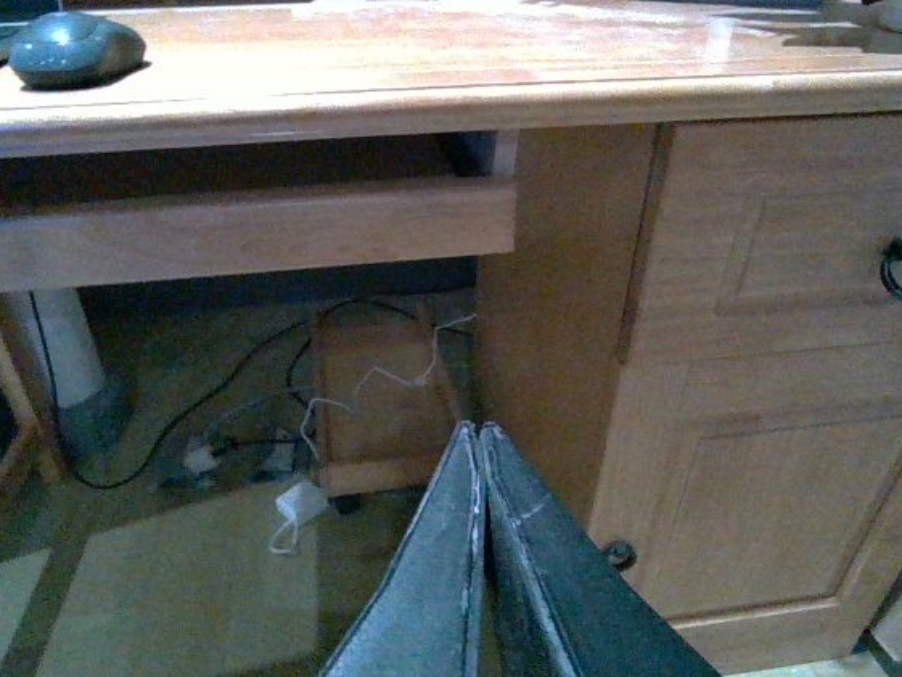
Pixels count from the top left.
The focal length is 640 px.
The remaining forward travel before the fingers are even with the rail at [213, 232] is 27 cm.
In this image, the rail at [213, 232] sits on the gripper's left.
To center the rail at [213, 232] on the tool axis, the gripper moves 13 cm to the left and 8 cm down.
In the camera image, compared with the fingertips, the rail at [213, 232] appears higher.
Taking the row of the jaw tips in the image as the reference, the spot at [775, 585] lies below it.
